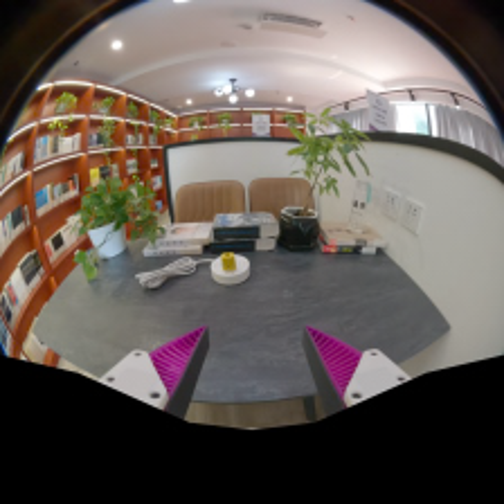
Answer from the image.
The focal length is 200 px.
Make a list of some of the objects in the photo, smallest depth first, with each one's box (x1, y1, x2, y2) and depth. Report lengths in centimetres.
- white wall socket: [400, 198, 425, 234], 43.7 cm
- white round power strip: [212, 254, 250, 286], 47.5 cm
- green potted plant: [79, 176, 162, 259], 50.0 cm
- white coiled cable: [135, 256, 214, 288], 51.2 cm
- green potted plant: [279, 108, 369, 250], 52.9 cm
- white wall socket: [382, 187, 403, 220], 53.3 cm
- white plant pot: [88, 223, 126, 259], 58.2 cm
- black plant pot: [279, 207, 320, 252], 59.3 cm
- book: [142, 241, 202, 256], 60.7 cm
- book: [214, 212, 279, 241], 60.7 cm
- book: [209, 238, 277, 254], 61.7 cm
- book: [320, 223, 387, 248], 63.1 cm
- book: [155, 223, 212, 245], 64.7 cm
- brown wooden chair: [173, 180, 245, 223], 108.2 cm
- brown wooden chair: [248, 178, 315, 218], 112.8 cm
- green potted plant: [126, 101, 140, 119], 191.9 cm
- ceiling light fixture: [214, 79, 254, 104], 214.2 cm
- green potted plant: [216, 112, 232, 135], 399.5 cm

